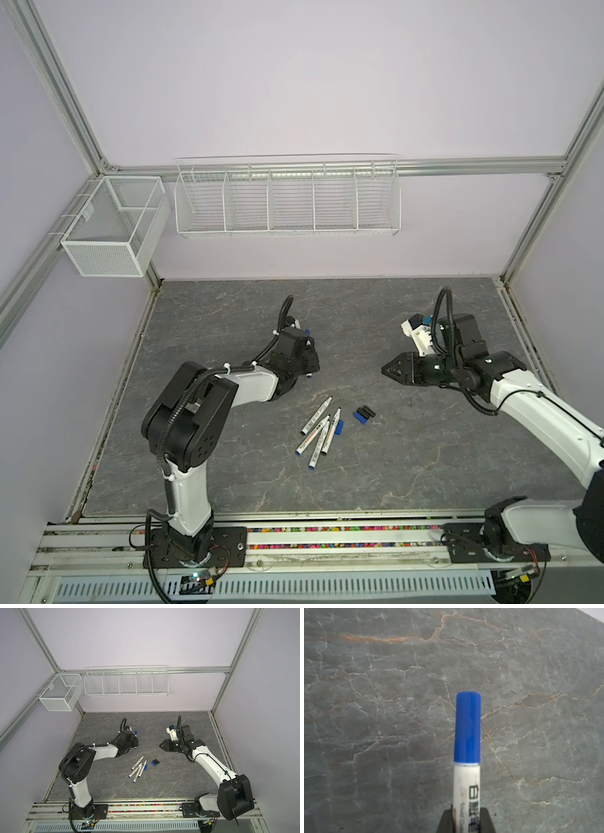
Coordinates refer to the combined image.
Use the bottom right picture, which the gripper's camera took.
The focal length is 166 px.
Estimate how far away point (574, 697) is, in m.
0.237
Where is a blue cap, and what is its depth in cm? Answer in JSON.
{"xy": [468, 728], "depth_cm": 8.3}
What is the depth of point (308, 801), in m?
0.100
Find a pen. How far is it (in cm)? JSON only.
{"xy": [467, 784], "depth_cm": 8.0}
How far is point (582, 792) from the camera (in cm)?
18.7
